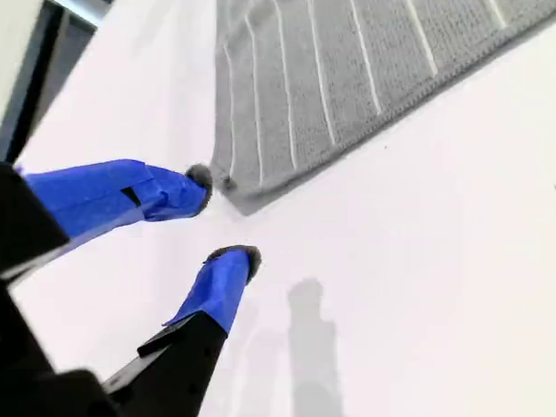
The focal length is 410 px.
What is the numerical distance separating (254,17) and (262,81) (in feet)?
0.172

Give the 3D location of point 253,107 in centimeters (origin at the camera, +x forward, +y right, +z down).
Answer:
(22.7, -1.3, -5.5)

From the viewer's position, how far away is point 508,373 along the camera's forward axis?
110 millimetres

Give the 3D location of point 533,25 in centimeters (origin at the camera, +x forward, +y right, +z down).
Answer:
(12.7, 7.9, -5.7)

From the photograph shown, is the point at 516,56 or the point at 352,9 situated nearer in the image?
the point at 516,56

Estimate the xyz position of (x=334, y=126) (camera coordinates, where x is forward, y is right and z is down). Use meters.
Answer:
(0.179, 0.024, -0.036)

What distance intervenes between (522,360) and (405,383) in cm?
3.6

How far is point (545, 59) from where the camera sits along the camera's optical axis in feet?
0.402

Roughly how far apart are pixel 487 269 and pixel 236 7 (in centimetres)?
23.0

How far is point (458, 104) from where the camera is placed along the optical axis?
0.140 m

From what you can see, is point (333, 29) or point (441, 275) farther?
point (333, 29)

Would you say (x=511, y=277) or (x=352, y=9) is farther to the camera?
(x=352, y=9)

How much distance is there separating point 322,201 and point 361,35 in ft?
0.252

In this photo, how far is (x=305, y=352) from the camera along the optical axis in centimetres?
15.8

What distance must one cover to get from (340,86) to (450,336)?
11.3cm

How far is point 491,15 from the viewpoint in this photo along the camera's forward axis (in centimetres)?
13.5

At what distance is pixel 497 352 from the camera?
11.3cm

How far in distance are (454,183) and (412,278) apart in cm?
3.4

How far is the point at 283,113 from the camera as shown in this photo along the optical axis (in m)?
0.207

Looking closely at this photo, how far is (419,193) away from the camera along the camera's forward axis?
142 millimetres

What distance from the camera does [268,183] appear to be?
199mm
